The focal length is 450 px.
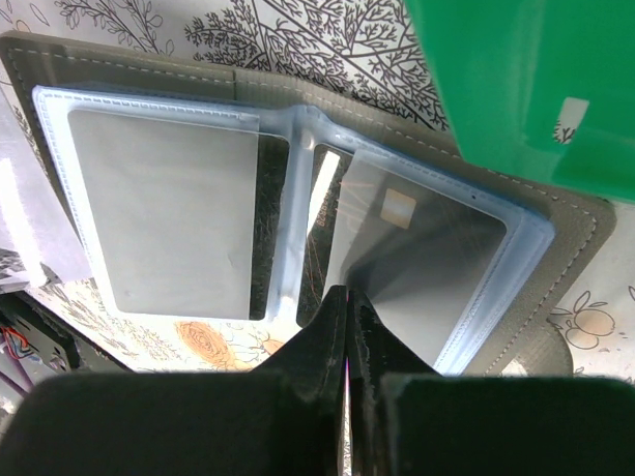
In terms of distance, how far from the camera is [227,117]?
11.3 centimetres

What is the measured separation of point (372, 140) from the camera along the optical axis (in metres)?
0.11

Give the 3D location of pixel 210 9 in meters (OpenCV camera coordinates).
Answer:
(-0.028, -0.061, 0.122)

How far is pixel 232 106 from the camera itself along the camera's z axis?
4.54 inches

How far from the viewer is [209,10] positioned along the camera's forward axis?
0.12 metres

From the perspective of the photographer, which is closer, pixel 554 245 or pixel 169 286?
pixel 554 245

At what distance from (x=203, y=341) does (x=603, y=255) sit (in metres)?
0.20

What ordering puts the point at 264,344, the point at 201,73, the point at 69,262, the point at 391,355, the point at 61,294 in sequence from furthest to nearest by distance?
the point at 61,294
the point at 264,344
the point at 69,262
the point at 201,73
the point at 391,355

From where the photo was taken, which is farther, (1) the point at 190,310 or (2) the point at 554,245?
(1) the point at 190,310

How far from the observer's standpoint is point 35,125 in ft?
0.39

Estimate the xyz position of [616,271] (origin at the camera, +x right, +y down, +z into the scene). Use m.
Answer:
(0.074, 0.008, 0.105)

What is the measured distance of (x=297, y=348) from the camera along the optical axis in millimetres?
92

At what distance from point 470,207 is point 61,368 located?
0.40 meters

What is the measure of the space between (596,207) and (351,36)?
0.07 meters

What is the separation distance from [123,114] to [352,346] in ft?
0.26

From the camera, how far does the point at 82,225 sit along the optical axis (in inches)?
5.25

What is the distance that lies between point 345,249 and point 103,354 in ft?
0.93

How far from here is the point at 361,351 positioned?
0.292 feet

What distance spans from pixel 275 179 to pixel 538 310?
0.264 ft

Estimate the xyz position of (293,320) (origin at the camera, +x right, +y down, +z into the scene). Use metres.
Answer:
(-0.009, 0.032, 0.177)

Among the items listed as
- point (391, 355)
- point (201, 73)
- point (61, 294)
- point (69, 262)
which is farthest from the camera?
point (61, 294)

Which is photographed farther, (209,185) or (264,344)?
(264,344)

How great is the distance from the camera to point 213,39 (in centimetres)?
12.8
